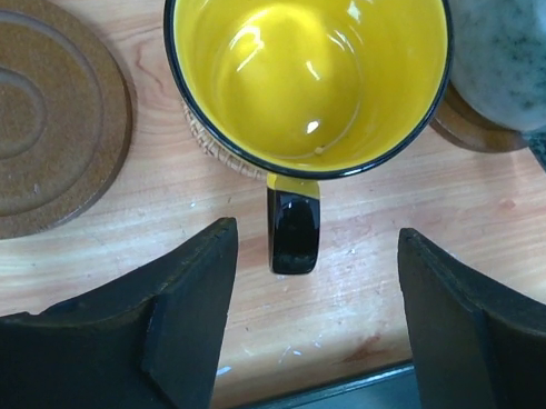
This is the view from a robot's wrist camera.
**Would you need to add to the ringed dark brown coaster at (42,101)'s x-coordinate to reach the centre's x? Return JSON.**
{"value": "yes"}

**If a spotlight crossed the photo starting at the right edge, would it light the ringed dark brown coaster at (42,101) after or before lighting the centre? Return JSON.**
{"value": "after"}

